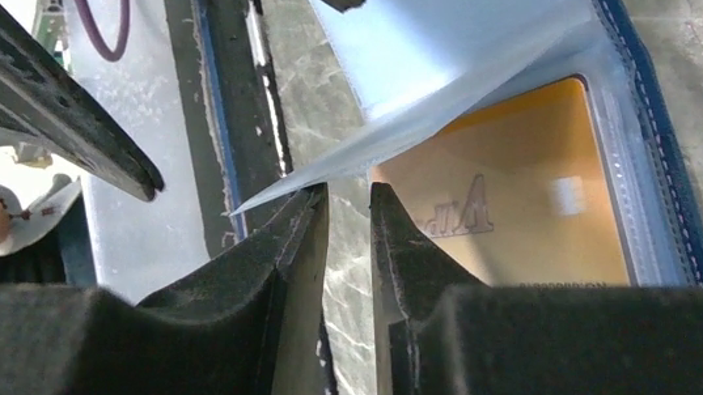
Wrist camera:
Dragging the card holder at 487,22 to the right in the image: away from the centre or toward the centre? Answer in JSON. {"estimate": "away from the centre"}
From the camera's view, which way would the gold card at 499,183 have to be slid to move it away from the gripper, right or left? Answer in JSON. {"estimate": "right"}
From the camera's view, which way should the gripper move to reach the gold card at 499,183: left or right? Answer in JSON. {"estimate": "right"}
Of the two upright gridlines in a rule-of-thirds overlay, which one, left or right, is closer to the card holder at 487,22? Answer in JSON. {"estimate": "right"}
